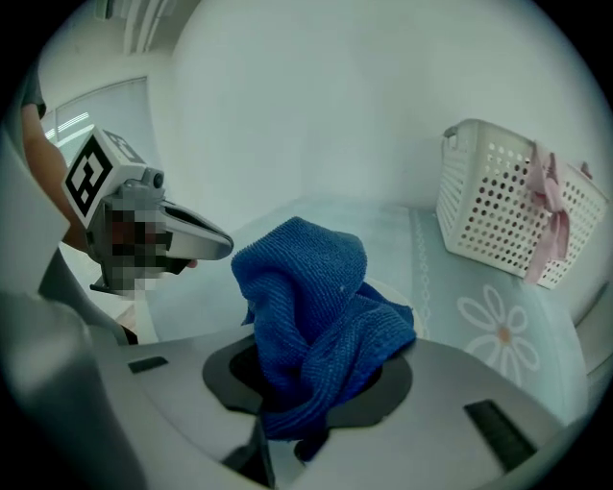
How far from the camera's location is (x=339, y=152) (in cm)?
43.9

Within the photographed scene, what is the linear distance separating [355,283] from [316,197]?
50.1cm

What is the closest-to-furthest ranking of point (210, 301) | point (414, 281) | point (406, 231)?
point (414, 281) < point (210, 301) < point (406, 231)

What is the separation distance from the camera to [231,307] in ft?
0.60

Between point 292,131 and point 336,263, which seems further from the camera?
point 292,131

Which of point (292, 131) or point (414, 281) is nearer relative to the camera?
point (414, 281)

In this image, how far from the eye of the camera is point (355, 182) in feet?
1.53

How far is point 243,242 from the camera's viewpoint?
1.072 feet

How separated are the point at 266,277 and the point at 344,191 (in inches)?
20.05

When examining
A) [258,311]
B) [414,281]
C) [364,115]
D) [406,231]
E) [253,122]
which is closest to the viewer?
[258,311]

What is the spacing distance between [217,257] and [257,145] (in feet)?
2.07

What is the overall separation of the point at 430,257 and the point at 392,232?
9.7 centimetres

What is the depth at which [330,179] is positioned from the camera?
1.682ft

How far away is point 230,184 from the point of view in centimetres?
56.3

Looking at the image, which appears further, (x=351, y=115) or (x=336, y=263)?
(x=351, y=115)

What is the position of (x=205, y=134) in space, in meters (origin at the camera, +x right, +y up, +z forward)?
(-0.464, 0.507, 0.489)

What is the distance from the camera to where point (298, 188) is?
23.84 inches

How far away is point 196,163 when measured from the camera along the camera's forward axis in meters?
0.52

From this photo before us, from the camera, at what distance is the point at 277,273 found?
0.07 meters

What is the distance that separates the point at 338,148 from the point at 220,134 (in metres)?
0.52

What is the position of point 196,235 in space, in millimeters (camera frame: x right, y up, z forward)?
(-104, 9, 118)

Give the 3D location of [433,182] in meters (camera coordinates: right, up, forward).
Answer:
(0.363, 0.180, 0.317)

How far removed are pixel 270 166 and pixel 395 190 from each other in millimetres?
529
